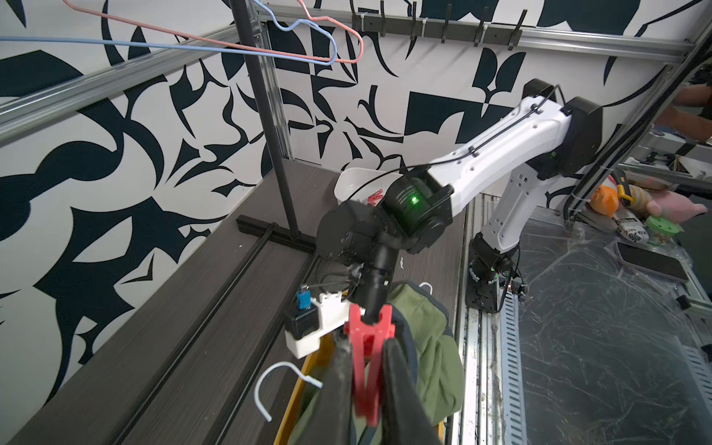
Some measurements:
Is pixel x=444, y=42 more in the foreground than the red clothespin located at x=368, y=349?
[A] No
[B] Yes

[A] No

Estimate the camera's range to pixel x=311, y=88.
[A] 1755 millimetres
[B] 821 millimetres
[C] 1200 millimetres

[B] 821 millimetres

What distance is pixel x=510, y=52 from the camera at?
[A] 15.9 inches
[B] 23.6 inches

[B] 23.6 inches

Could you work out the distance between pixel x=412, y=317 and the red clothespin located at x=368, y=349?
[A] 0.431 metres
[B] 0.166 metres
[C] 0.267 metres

[A] 0.431 metres

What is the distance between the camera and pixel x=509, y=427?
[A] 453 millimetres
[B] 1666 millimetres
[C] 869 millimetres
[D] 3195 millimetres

[A] 453 millimetres

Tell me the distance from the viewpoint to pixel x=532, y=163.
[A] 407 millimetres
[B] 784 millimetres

[A] 407 millimetres

